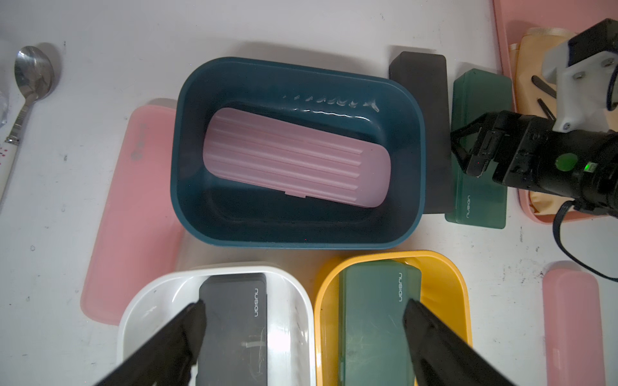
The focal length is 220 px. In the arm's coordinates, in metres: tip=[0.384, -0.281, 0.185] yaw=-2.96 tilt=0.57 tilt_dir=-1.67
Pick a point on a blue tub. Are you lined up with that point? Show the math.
Blue tub: pixel (232, 213)
Going straight down, the gripper lands at: (280, 243)
Offset right in the image ≈ -0.055 m
Offset up in the image ≈ 0.036 m
Image right, in the arm's axes = (cos(yaw), sin(yaw)) = (cos(-2.96), sin(-2.96)) = (-0.984, -0.181)
Image up, in the arm's axes = (-sin(yaw), cos(yaw)) = (0.181, -0.984)
Move = offset right × image right + offset up × image up = -0.055 × (-0.984, -0.181) + 0.036 × (0.181, -0.984) = (0.061, -0.025) m
Goal = tip + move = (0.384, -0.281) + (0.061, -0.025) = (0.445, -0.306) m
Length of the move = √(0.061² + (-0.025)²) = 0.066 m
Lined up (within 0.02 m)? 0.066 ≥ 0.02, so no
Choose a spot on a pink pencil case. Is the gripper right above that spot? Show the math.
Pink pencil case: pixel (260, 150)
Going straight down, the gripper lands at: (280, 243)
Offset right in the image ≈ -0.023 m
Offset up in the image ≈ 0.101 m
Image right, in the arm's axes = (cos(yaw), sin(yaw)) = (cos(-2.96), sin(-2.96)) = (-0.984, -0.181)
Image up, in the arm's axes = (-sin(yaw), cos(yaw)) = (0.181, -0.984)
Move = offset right × image right + offset up × image up = -0.023 × (-0.984, -0.181) + 0.101 × (0.181, -0.984) = (0.041, -0.095) m
Goal = tip + move = (0.384, -0.281) + (0.041, -0.095) = (0.425, -0.376) m
Length of the move = √(0.041² + (-0.095)²) = 0.103 m
Lined up (within 0.02 m)? 0.103 ≥ 0.02, so no
